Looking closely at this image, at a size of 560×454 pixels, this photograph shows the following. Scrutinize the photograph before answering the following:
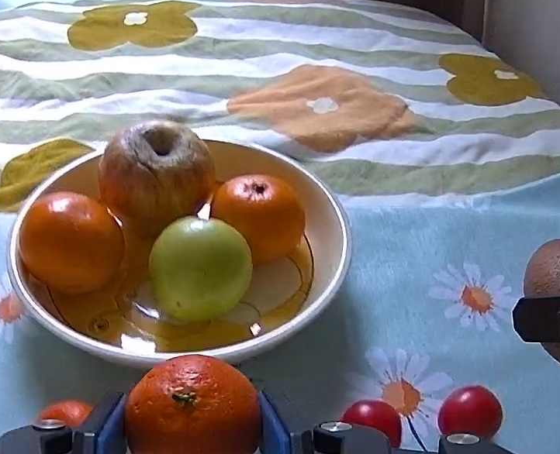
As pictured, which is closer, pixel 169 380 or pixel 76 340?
pixel 169 380

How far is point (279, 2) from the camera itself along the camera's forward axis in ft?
3.966

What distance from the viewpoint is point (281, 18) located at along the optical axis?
112.7 centimetres

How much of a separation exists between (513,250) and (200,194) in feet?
0.733

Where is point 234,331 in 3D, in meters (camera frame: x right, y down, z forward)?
(-0.024, 0.056, 0.304)

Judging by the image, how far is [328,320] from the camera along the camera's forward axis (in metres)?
0.328

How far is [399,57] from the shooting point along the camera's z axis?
1081mm

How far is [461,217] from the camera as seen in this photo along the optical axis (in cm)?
41.5

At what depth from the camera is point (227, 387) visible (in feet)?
0.426

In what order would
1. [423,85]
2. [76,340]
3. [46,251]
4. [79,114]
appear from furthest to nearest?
[423,85] → [79,114] → [46,251] → [76,340]

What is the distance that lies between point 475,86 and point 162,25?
1.986 feet

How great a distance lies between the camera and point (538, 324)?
206mm

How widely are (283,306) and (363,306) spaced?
0.050 m

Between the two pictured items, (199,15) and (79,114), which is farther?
(199,15)

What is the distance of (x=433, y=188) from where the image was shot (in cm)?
74.2

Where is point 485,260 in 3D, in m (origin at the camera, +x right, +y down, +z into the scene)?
(0.142, 0.021, 0.380)

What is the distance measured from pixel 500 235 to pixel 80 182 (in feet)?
0.979

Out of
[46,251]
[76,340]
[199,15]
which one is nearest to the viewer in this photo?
[76,340]

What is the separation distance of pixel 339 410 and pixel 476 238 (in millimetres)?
182

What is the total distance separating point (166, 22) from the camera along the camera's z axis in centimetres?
108.0

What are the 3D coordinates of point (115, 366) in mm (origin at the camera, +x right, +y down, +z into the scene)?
(-85, 73, 288)

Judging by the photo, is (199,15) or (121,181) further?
(199,15)

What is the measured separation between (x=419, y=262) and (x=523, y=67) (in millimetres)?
1126
